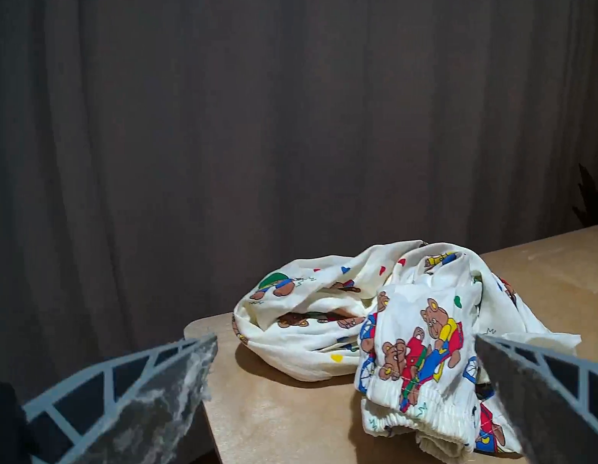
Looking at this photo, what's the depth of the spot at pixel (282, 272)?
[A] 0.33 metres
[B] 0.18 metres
A
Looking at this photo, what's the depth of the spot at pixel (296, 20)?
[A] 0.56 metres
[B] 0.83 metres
B
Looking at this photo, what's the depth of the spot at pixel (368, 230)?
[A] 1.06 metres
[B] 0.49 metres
A
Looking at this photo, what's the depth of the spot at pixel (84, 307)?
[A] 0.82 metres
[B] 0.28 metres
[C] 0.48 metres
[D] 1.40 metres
A
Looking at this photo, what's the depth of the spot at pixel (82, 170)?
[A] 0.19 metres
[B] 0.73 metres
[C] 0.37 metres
B
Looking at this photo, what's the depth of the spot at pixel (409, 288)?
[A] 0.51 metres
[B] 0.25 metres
B
